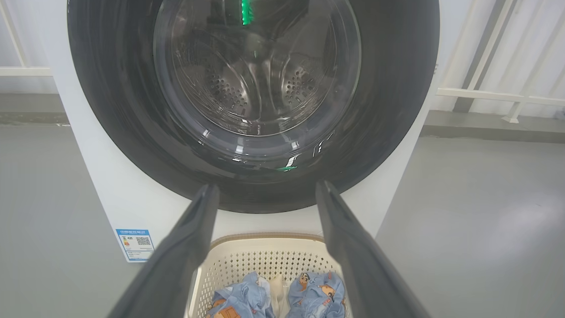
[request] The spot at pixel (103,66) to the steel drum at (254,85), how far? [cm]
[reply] 21.5 cm
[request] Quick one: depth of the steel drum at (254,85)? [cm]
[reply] 41.6 cm
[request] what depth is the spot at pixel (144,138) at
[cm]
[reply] 37.3 cm
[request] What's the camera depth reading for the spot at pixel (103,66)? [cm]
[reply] 31.3 cm
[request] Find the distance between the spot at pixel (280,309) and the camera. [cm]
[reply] 49.7 cm
